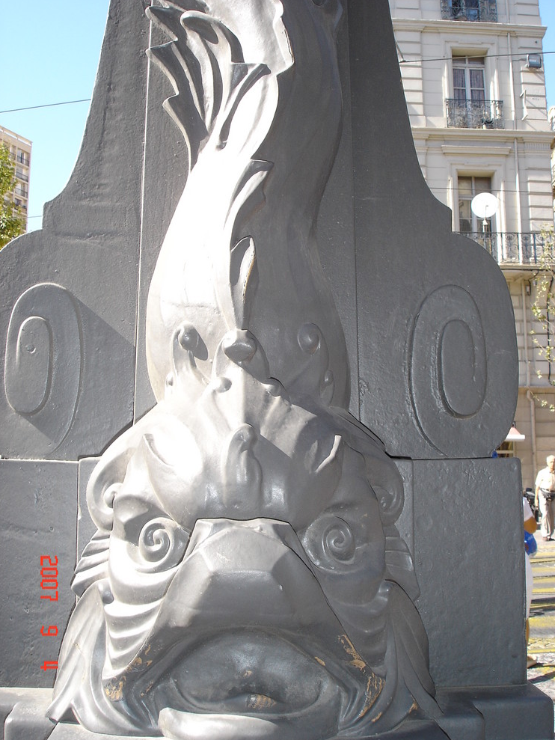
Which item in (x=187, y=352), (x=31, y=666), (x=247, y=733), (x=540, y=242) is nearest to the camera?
(x=247, y=733)

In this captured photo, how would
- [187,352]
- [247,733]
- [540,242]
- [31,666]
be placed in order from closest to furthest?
[247,733], [187,352], [31,666], [540,242]

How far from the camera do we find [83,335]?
7.88ft

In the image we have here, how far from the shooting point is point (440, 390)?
237 cm

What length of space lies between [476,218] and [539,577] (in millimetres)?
10589

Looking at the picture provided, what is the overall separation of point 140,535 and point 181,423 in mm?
279

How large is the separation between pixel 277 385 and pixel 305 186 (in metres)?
0.72

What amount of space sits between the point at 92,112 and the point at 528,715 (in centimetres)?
256

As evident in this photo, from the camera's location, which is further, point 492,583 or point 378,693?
point 492,583

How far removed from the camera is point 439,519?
2.29 meters

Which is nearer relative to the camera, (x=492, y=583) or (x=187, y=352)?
(x=187, y=352)

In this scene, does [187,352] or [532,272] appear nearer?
[187,352]

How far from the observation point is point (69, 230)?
2486 millimetres

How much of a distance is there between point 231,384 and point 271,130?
0.75 m

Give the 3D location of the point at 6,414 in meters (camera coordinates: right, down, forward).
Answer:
(-0.93, 0.15, 2.34)

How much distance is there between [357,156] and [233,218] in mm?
906

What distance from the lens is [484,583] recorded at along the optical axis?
2.26m

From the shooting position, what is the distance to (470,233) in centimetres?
1588

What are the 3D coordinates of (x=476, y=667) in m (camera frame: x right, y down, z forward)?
(0.65, 0.97, 2.21)

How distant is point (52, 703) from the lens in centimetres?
170

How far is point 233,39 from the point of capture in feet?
6.85

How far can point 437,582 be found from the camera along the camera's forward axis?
7.37ft

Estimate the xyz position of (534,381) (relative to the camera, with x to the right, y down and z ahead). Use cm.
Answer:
(601, 26, 1594)
